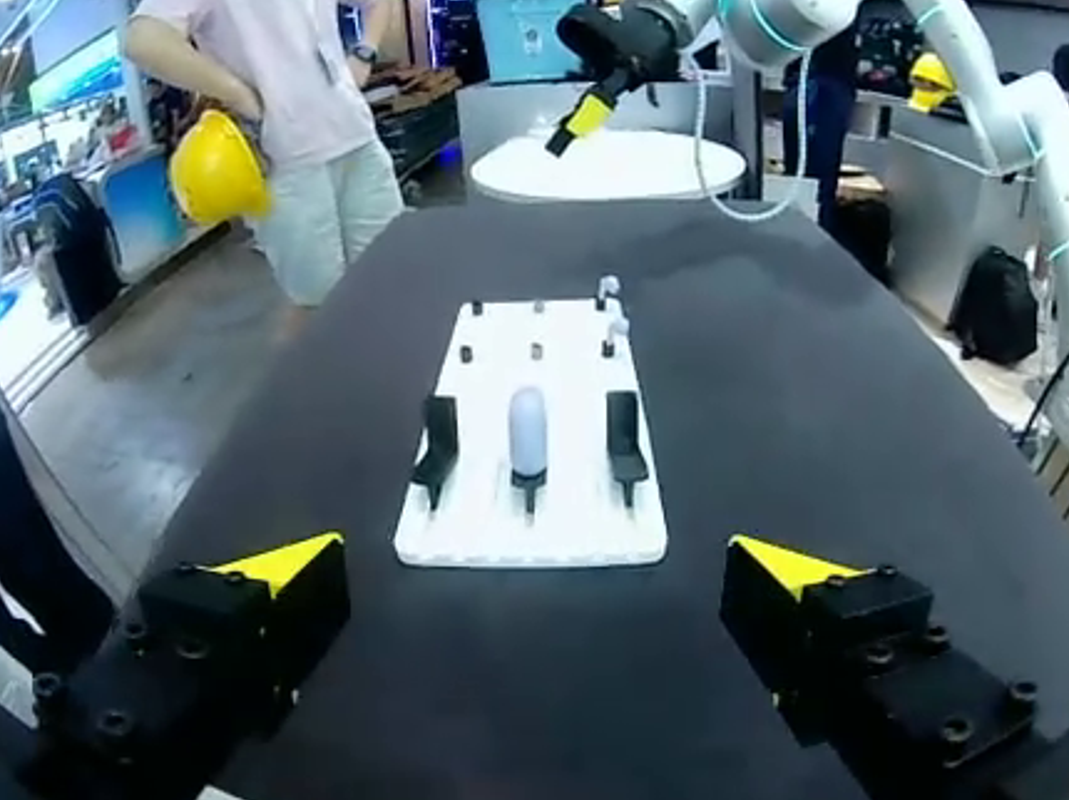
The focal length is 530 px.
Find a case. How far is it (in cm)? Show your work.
Location: (528, 428)
Opposite edges: (528, 386), (528, 488)
Apparent size = 488 - 386 = 102 px
True size: about 5.9 cm
Depth = focal length * true size / apparent size = 530 * 5.9 / 102 = 30.7 cm
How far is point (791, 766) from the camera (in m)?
0.152
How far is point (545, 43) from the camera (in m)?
1.353
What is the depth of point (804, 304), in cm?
49.9
